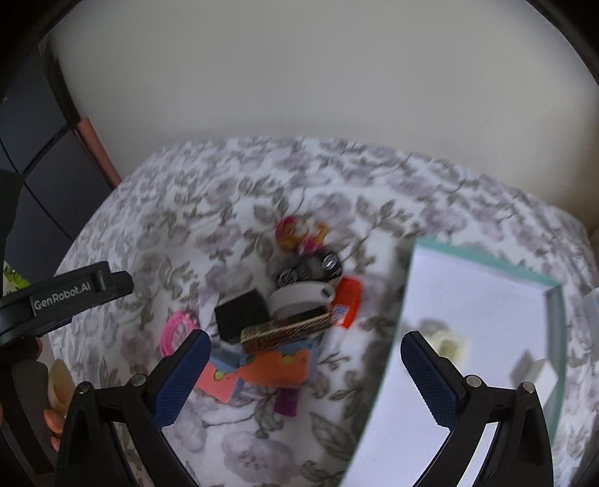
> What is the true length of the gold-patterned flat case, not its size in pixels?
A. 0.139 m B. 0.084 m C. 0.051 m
B
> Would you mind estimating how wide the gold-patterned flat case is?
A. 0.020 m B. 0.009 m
A
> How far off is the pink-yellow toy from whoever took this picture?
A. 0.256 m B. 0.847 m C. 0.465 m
A
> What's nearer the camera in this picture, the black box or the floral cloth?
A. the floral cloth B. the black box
B
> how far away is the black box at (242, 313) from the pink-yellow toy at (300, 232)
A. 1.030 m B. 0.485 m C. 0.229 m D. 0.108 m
D
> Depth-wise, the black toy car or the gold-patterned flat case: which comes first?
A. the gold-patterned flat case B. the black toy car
A
